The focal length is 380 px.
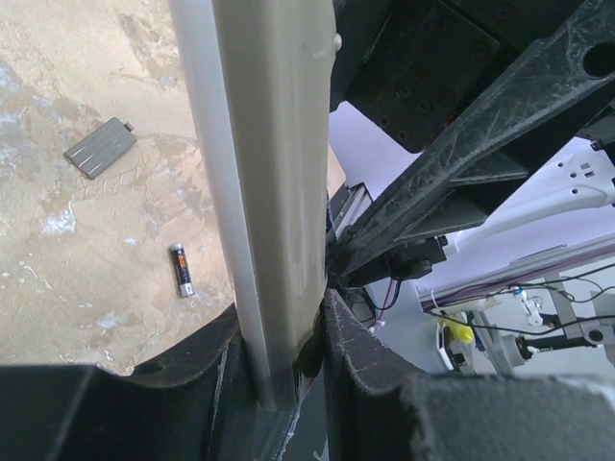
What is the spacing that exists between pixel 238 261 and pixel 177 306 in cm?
23.6

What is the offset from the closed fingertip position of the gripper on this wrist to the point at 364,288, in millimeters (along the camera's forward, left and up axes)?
(414, -85, -58)

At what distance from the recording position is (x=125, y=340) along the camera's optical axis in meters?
0.241

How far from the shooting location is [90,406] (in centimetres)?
3.6

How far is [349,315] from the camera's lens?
0.368ft

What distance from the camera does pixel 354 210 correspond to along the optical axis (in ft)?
2.300

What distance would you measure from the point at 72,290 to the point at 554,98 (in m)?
0.253

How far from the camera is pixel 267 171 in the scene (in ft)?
0.196

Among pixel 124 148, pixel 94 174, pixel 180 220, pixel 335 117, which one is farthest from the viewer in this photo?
pixel 335 117

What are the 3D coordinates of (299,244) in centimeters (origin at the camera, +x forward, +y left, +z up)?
(7.6, 0.3, -0.2)

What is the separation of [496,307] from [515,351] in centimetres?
16.7

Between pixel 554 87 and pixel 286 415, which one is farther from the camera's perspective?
pixel 286 415

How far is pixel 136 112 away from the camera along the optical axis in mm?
322

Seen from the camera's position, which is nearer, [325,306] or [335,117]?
[325,306]

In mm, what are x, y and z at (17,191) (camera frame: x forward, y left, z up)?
(218, 174, 25)

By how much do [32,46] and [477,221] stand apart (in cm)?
31.1

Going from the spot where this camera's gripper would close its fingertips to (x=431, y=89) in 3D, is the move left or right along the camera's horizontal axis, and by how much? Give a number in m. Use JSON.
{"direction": "right", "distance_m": 0.053}

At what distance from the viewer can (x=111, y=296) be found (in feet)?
0.800

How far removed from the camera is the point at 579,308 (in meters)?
0.773

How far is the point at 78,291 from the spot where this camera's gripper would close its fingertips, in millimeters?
157

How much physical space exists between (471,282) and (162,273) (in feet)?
2.278

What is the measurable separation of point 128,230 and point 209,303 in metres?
0.088

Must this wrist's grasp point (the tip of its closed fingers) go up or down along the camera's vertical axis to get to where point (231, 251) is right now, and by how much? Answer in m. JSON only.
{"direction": "up", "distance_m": 0.021}

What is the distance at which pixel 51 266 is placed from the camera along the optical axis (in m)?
0.218

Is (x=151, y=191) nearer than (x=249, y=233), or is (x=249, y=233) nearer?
(x=249, y=233)

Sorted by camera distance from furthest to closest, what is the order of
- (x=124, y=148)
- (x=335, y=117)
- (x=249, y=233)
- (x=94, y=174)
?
1. (x=335, y=117)
2. (x=124, y=148)
3. (x=94, y=174)
4. (x=249, y=233)

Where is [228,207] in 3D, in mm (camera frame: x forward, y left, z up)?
(65, 15, 4)
